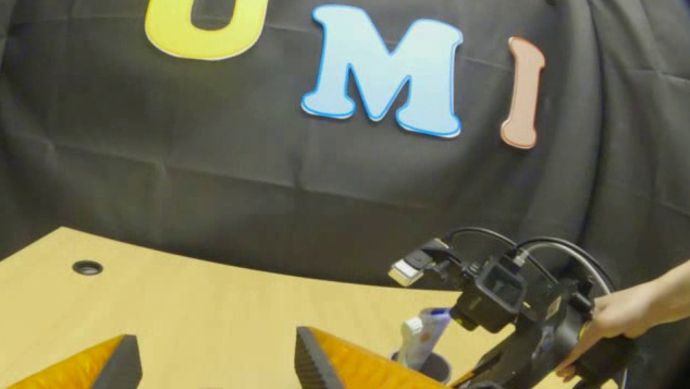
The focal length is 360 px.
pixel 417,138 or pixel 459,373 in front: pixel 459,373
pixel 49,96 or pixel 465,202 in front: pixel 49,96
estimated depth of pixel 278,182: 34.3 inches
pixel 391,171 observed depth: 37.8 inches
direct distance pixel 381,161–pixel 465,202: 12.6 inches
pixel 381,161 depth value: 37.3 inches
distance between pixel 49,96 and pixel 391,171: 38.8 inches
